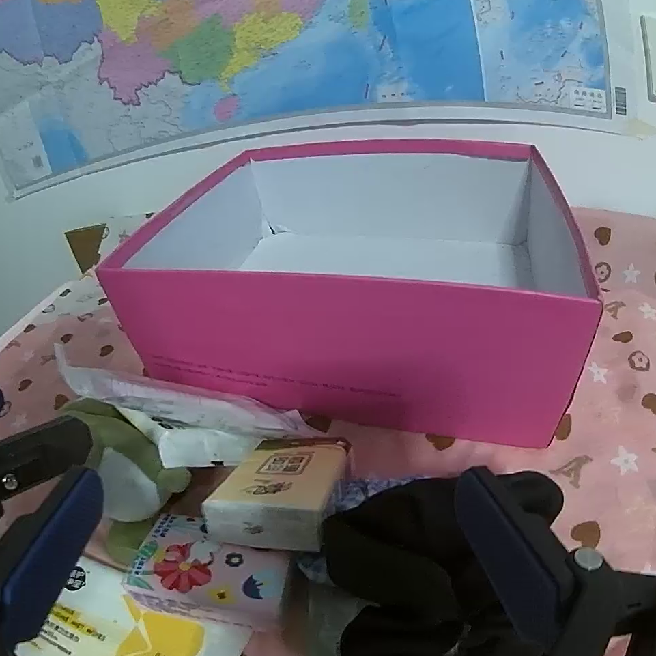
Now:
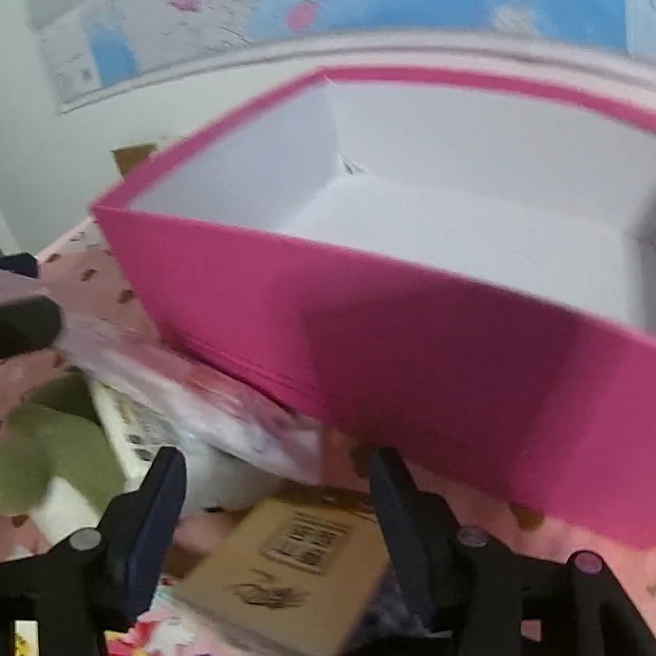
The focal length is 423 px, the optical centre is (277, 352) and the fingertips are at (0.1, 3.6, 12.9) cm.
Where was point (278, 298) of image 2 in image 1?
[243, 314]
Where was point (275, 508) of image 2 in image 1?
[260, 453]
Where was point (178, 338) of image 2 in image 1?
[162, 365]
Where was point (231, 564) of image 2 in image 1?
[239, 480]
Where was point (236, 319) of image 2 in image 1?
[212, 337]
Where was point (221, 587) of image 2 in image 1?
[237, 491]
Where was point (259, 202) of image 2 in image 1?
[210, 261]
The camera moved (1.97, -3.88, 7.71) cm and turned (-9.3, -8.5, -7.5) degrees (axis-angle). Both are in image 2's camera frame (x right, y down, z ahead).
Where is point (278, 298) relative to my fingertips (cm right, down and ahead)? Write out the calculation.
Same point in image 1: (243, 314)
Lens distortion: small
Without the rotation = (243, 314) rotated by (9.3, 8.5, 7.5) degrees = (316, 243)
Parallax in y = 243 - 298 = -55 px
Pixels from centre = 243 - 352 = -109 px
Depth = (focal length × move down - pixels from centre × move ahead) / parallax = (423 × (-3.88) - (-109) × 7.71) / (-55) = (-1641.24 - (-840.39)) / (-55) = -800.85 / (-55) = 14.6 cm
Right of the camera = (x - centre x) × depth / focal length = (278 - 277) × 14.6 / 423 = 0.0 cm
Down from the camera = (y - centre y) × depth / focal length = (298 - 352) × 14.6 / 423 = -1.9 cm
From the fingertips = (right, down, depth) - fingertips = (0.0, -1.9, 14.6) - (0.1, 3.6, 12.9) = (-0.1, -5.5, 1.7) cm
Between the fingers? no
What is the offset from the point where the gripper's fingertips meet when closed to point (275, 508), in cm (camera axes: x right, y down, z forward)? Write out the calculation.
Same point in image 1: (260, 453)
Lens distortion: small
Without the rotation = (260, 453) rotated by (9.3, 8.5, 7.5) degrees = (314, 384)
Parallax in y = 384 - 508 = -124 px
Pixels from centre = 384 - 352 = 32 px
Depth = (focal length × move down - pixels from centre × move ahead) / parallax = (423 × (-3.88) - 32 × 7.71) / (-124) = (-1641.24 - 246.72) / (-124) = -1887.96 / (-124) = 15.2 cm
Right of the camera ≈ -0.1 cm
Down from the camera ≈ 5.9 cm
From the fingertips = (right, down, depth) - fingertips = (-0.1, 5.9, 15.2) - (0.1, 3.6, 12.9) = (-0.2, 2.3, 2.3) cm
Between the fingers? no
